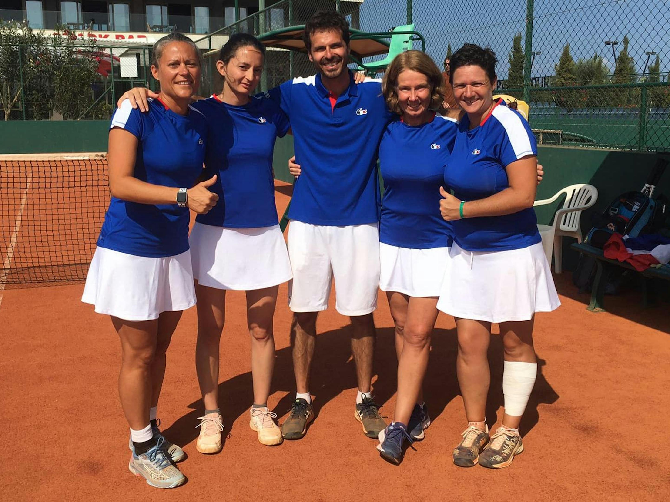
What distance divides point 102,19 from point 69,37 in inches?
396

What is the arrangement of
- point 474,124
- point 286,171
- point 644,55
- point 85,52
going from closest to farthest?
point 474,124, point 644,55, point 286,171, point 85,52

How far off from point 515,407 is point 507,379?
0.49ft

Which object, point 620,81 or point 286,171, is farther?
point 286,171

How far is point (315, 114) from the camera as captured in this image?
12.0 feet

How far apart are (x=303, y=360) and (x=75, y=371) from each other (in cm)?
184

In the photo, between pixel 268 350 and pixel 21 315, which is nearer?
pixel 268 350

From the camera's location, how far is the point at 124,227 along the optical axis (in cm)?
313

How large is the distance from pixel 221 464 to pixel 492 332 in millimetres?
2842

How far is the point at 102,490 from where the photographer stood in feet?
11.0

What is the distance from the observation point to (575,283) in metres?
7.19

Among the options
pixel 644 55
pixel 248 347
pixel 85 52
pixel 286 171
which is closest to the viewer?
pixel 248 347

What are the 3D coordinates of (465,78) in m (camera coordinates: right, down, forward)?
(0.58, -0.77, 3.23)

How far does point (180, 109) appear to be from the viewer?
3.25 metres

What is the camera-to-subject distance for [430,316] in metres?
3.61

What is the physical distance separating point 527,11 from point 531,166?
219 inches

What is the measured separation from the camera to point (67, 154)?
21922 mm

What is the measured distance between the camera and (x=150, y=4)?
4221cm

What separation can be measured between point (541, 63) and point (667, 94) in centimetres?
145

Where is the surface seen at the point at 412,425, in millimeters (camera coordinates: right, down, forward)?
(416, 943, 3896)

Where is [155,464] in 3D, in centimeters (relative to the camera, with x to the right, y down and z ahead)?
(-85, 101, 339)

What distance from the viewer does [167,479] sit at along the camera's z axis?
3348mm

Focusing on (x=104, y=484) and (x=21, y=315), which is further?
(x=21, y=315)
